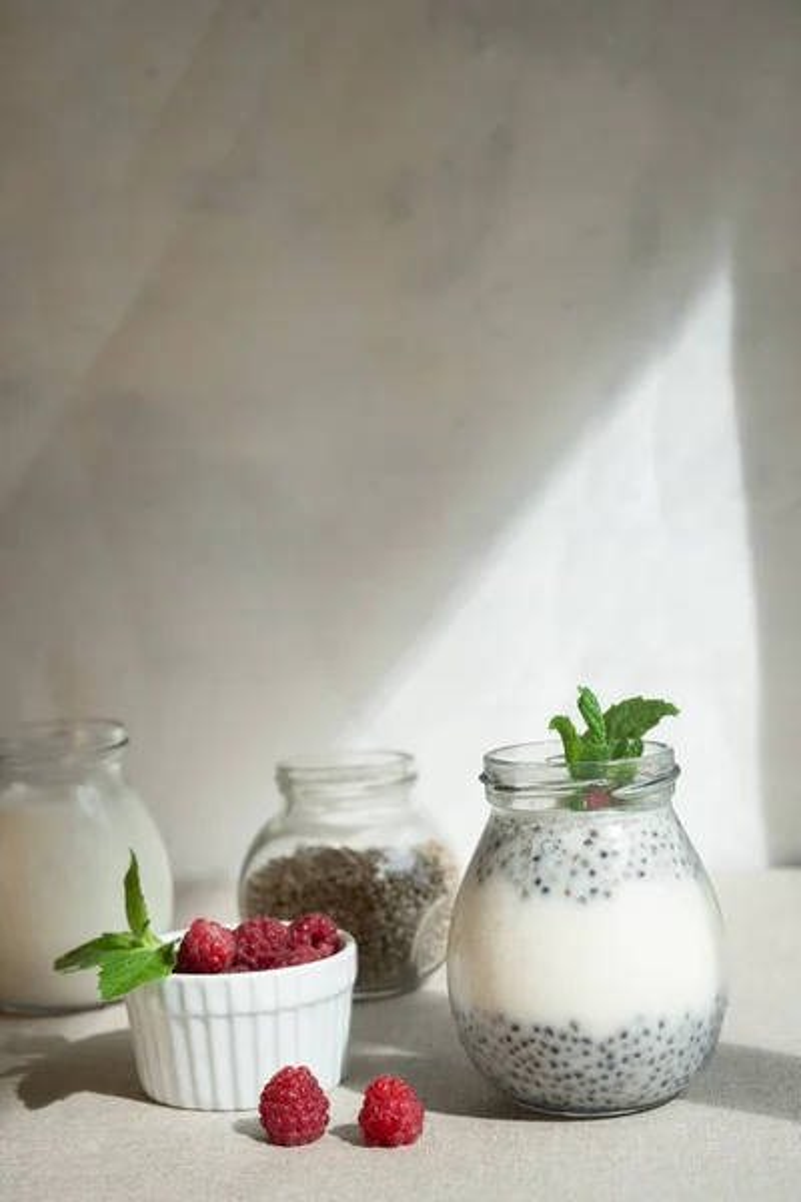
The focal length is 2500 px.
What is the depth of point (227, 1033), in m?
0.740
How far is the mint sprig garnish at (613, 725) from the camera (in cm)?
72.7
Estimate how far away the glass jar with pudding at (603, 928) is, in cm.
70.1
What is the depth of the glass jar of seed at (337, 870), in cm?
86.8
